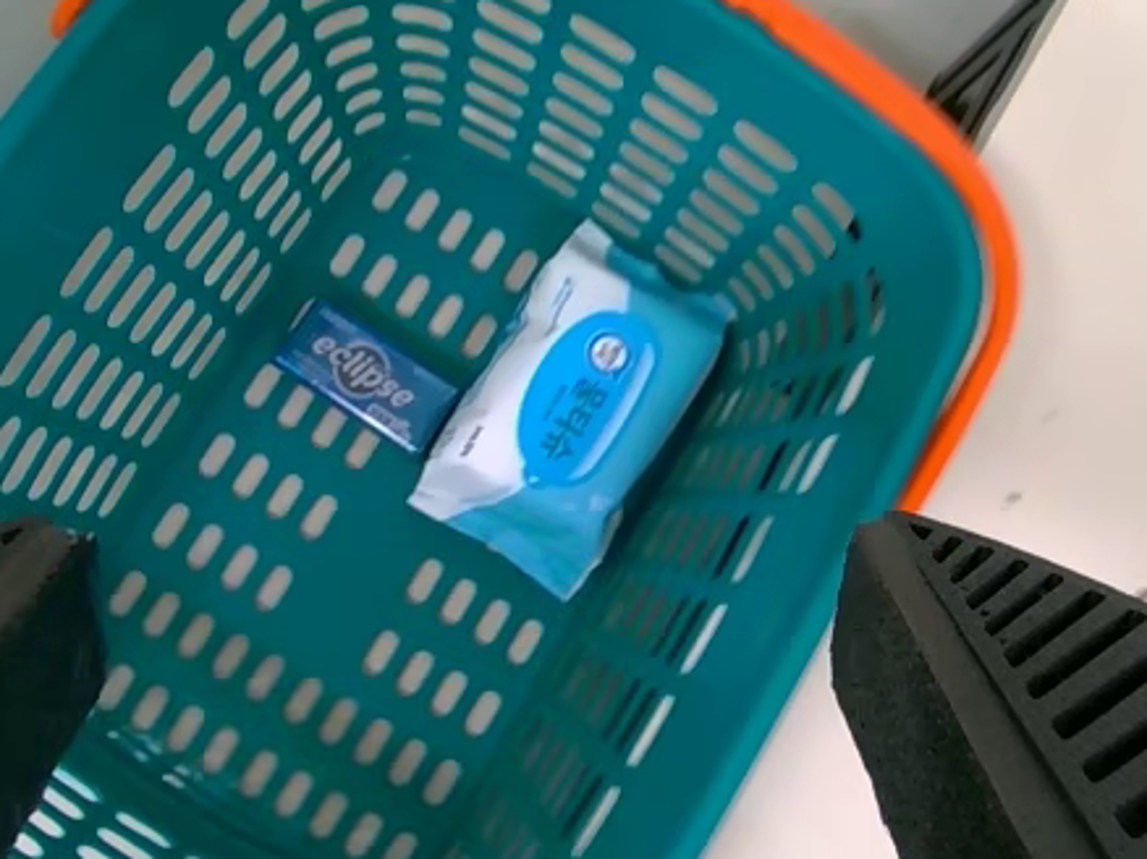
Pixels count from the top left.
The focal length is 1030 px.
Suppose the small blue box at x=333, y=352 gets flicked horizontally so it crosses the whole picture before leaving. Does it go right or left?

Right.

Suppose you stand behind the camera facing the same way. Which shoulder, left or right, is the basket at x=367, y=834 closer to?

Left.

